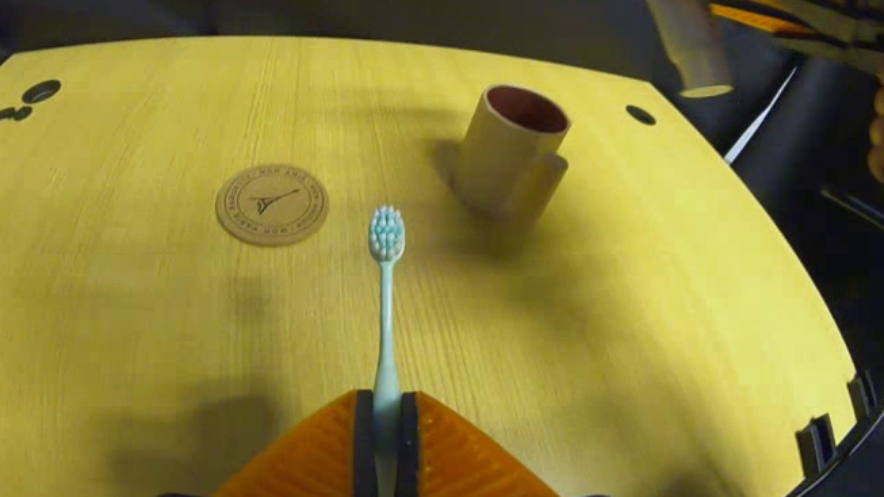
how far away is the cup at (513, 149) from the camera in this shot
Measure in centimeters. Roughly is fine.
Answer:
31 cm
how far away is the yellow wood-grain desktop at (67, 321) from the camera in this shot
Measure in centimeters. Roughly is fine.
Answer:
22 cm
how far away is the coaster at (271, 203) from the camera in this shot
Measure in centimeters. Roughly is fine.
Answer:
33 cm
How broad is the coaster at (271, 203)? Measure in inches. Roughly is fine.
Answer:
4 in
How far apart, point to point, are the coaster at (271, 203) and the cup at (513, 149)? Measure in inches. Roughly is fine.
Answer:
8 in
